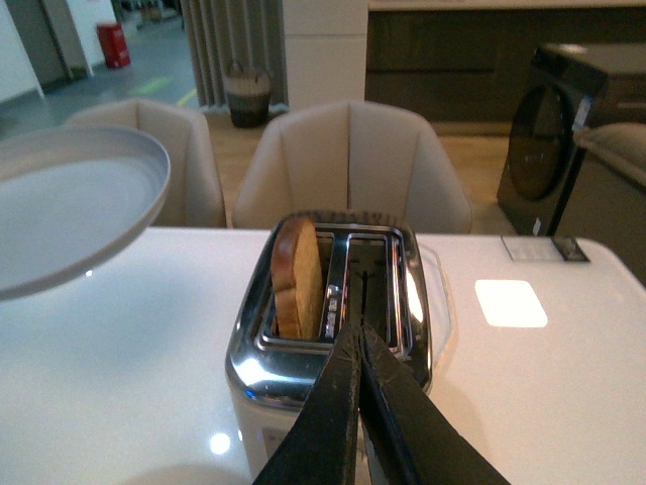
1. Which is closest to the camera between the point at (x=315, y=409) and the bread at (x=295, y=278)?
The point at (x=315, y=409).
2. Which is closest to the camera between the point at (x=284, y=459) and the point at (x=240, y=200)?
The point at (x=284, y=459).
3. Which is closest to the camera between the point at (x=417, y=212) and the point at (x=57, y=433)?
The point at (x=57, y=433).
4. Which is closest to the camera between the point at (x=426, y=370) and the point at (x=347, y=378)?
The point at (x=347, y=378).
